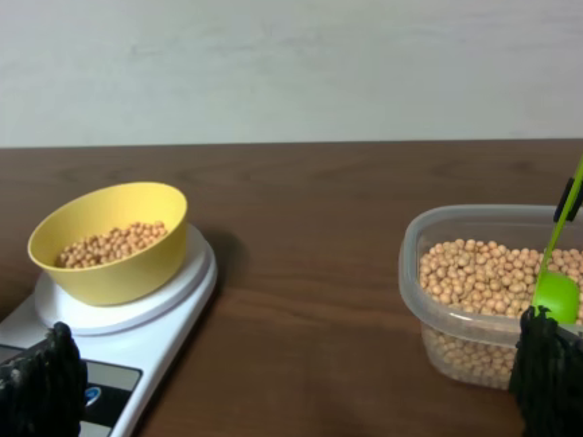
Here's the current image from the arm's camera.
[INFO] farthest of point (341, 324) and point (379, 49): Point (379, 49)
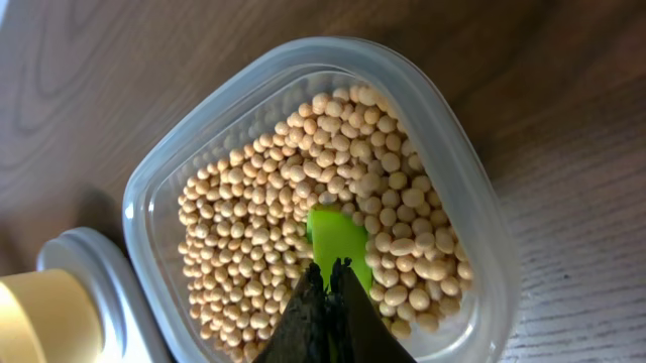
[INFO] farthest of point (126, 105) and point (628, 242): Point (126, 105)
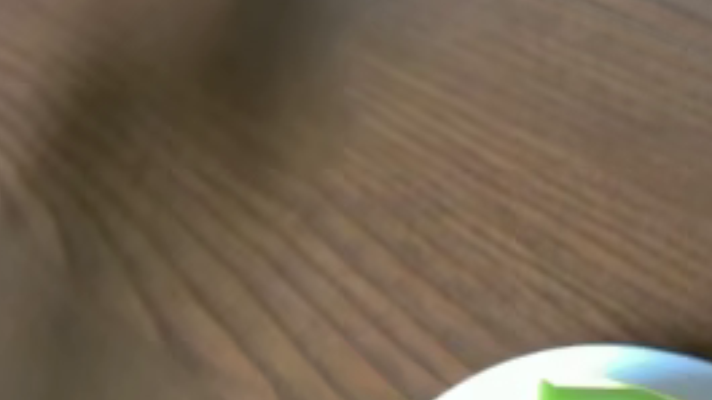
[INFO] farthest of point (283, 210) and point (229, 17): Point (229, 17)
